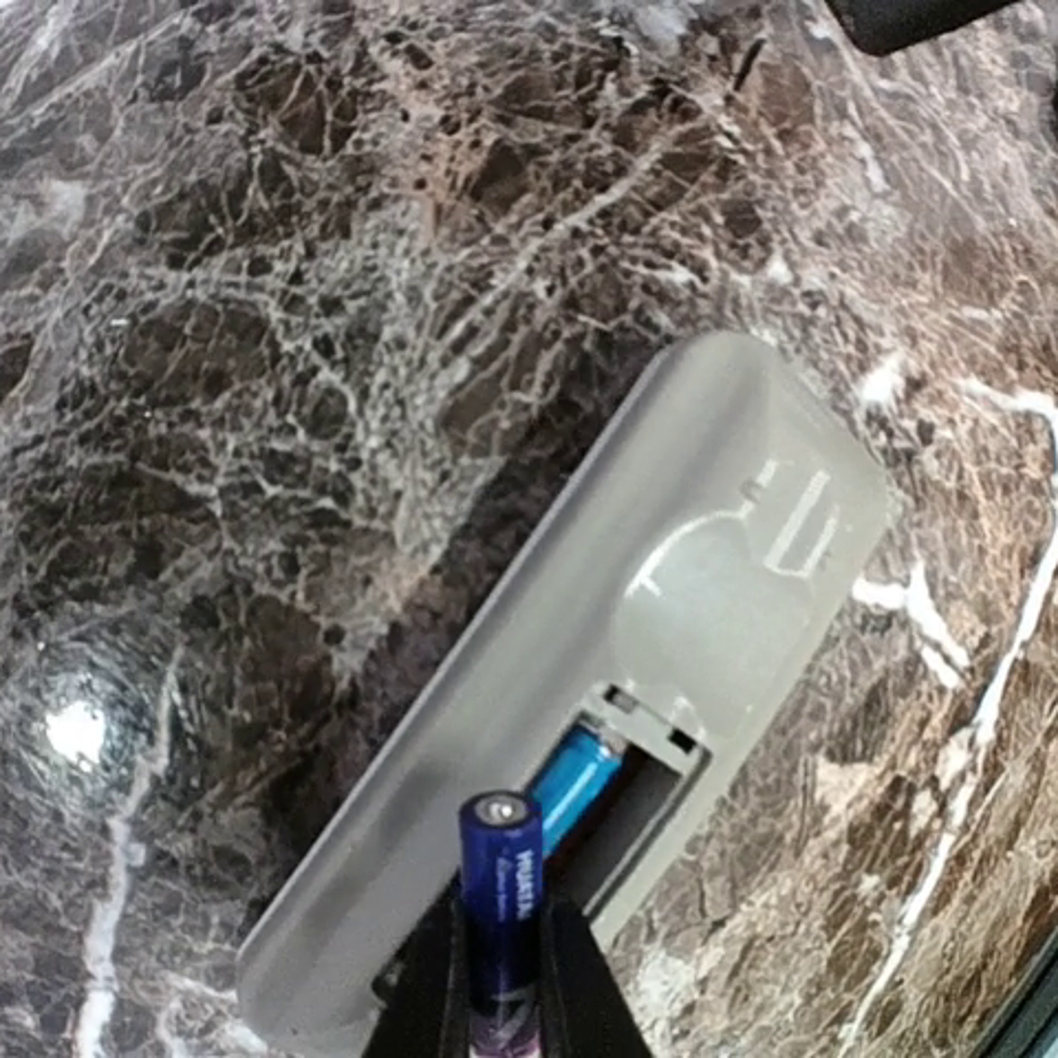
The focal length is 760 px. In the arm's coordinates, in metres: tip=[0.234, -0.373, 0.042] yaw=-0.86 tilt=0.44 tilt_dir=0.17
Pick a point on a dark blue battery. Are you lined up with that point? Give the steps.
Dark blue battery: pixel (499, 825)
Spot straight below the gripper: (506, 932)
Error right in the picture ≈ -0.003 m
Error up in the picture ≈ 0.020 m
Picture right, in the arm's axes = (cos(yaw), sin(yaw)) = (cos(-0.86), sin(-0.86)) = (0.652, -0.758)
Picture up, in the arm's axes = (-sin(yaw), cos(yaw)) = (0.758, 0.652)
Move = error right × picture right + error up × picture up = -0.003 × (0.652, -0.758) + 0.020 × (0.758, 0.652) = (0.013, 0.015) m
New position = tip + move = (0.234, -0.373) + (0.013, 0.015) = (0.247, -0.358) m
Distance to move = √(0.013² + 0.015²) = 0.01985 m
Lined up (within 0.02 m)? 0.01985 < 0.02, so yes
